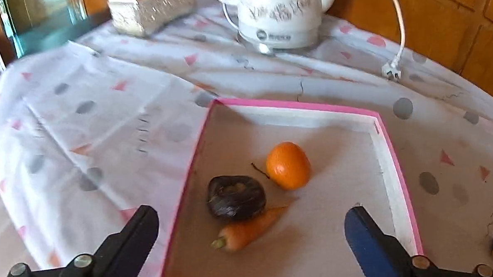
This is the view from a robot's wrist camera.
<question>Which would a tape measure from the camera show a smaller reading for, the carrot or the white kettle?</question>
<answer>the carrot</answer>
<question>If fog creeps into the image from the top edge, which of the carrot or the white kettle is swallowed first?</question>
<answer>the white kettle</answer>
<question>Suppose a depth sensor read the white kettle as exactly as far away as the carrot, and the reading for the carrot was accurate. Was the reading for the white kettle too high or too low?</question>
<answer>too low</answer>
